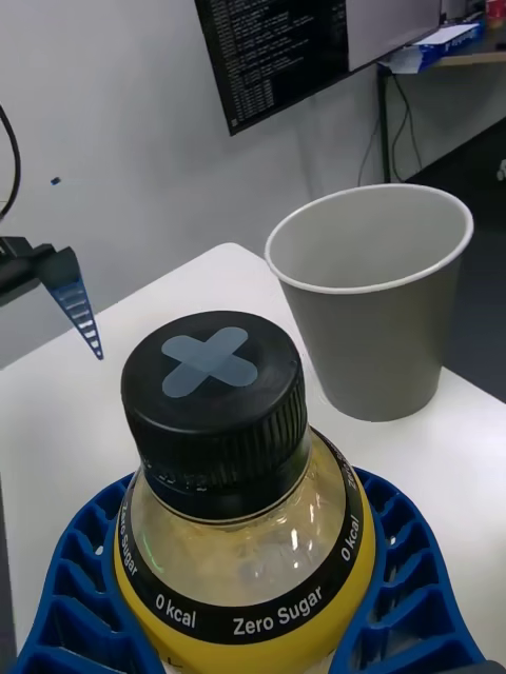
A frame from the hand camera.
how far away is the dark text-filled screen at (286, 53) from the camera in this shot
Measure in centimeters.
About 142.0 cm from the camera.
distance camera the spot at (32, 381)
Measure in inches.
31.3 in, roughly.
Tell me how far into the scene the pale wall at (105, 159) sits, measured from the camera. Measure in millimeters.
The depth is 1554 mm.
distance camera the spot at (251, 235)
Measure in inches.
Its depth is about 82.2 in.
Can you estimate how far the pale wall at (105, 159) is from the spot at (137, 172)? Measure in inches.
It comes to 5.1 in.
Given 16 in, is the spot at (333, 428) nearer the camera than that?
no
